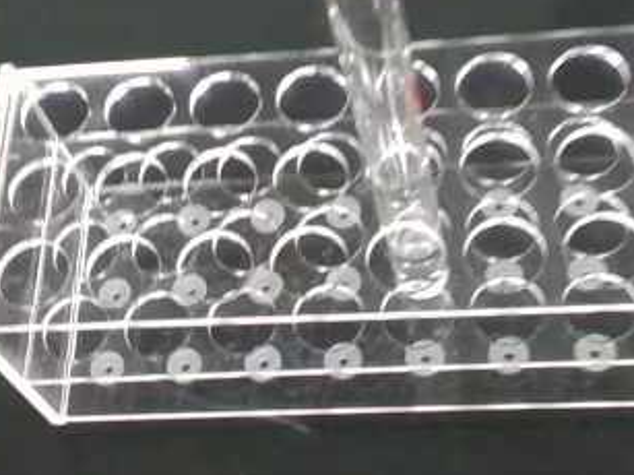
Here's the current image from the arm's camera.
How much distance separates the camera from the point at (279, 56)? Roughly is fine.
Answer:
approximately 344 mm
How much distance separates the camera from the point at (372, 372)? Roughly is fine.
Answer:
approximately 357 mm
How much distance separates the camera from the point at (182, 81)? Roughly is fine.
Answer:
approximately 345 mm
